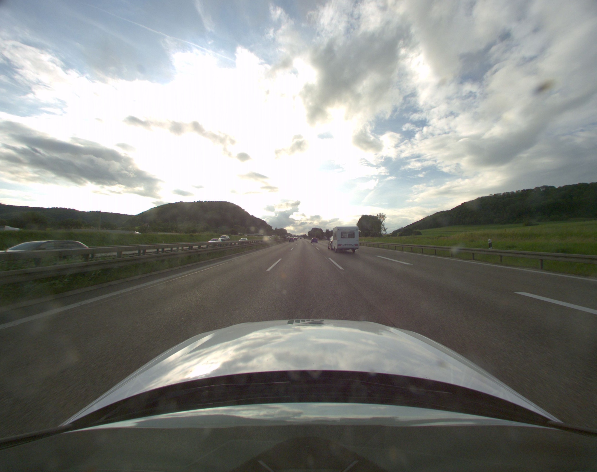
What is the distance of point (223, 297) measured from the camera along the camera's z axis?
5.77 metres

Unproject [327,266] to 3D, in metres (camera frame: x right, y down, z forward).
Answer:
(1.29, 1.64, 11.72)

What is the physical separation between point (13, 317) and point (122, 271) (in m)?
4.33

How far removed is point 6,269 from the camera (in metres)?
5.81

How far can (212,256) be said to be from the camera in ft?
54.2

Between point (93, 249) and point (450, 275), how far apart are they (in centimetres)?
1274

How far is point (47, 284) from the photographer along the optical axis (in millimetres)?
5859

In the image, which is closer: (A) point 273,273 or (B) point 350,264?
(A) point 273,273

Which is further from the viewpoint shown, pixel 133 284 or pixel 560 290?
pixel 133 284

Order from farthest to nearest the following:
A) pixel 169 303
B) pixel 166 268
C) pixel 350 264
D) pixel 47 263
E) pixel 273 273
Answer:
pixel 350 264, pixel 166 268, pixel 273 273, pixel 47 263, pixel 169 303

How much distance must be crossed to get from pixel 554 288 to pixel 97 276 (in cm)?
1425

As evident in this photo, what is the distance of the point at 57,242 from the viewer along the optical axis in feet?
84.0

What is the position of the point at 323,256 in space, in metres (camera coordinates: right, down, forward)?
(1.62, 1.71, 17.62)

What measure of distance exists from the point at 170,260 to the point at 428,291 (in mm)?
12306

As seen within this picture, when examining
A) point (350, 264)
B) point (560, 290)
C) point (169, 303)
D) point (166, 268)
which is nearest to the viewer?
point (169, 303)

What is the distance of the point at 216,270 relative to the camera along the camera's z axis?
424 inches

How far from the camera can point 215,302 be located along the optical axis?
533 cm

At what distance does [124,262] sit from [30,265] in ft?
7.80

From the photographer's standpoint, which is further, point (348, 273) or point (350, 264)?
point (350, 264)

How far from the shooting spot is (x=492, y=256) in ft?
47.6

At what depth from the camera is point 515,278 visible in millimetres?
7746

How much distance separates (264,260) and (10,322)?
11.3m

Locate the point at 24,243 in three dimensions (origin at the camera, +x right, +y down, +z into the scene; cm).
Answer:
(-2759, 86, 2213)
